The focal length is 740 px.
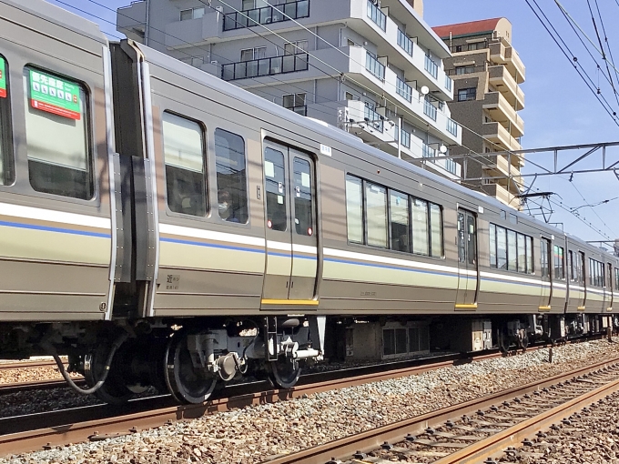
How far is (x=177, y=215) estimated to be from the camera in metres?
6.55

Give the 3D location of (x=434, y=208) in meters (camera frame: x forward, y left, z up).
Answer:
(12.30, -2.08, 0.39)

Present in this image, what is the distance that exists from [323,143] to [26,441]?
194 inches

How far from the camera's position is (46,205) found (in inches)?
211

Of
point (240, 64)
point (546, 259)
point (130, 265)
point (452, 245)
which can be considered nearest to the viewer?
point (130, 265)

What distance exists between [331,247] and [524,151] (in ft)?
40.5

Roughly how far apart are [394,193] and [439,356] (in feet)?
19.4

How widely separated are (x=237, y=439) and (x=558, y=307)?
15432 millimetres

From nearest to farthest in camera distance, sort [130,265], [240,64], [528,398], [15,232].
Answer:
[15,232] → [130,265] → [528,398] → [240,64]

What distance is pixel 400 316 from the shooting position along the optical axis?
41.0ft

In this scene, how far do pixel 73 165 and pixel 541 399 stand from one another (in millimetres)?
6910

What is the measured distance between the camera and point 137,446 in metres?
5.85

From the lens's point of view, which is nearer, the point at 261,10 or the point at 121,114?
the point at 121,114

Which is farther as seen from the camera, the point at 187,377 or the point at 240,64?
the point at 240,64

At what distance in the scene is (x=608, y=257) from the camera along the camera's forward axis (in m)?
28.9

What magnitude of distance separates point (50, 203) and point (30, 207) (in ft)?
0.61

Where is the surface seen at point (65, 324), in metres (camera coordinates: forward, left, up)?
(6.21, 2.04, -0.77)

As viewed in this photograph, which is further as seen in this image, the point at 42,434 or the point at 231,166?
the point at 231,166

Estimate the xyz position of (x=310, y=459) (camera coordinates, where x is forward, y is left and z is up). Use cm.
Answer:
(560, -1, -172)

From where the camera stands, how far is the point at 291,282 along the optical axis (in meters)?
8.30

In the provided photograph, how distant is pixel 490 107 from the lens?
56906mm

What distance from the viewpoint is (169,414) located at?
22.9 feet

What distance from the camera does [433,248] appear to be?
39.7ft
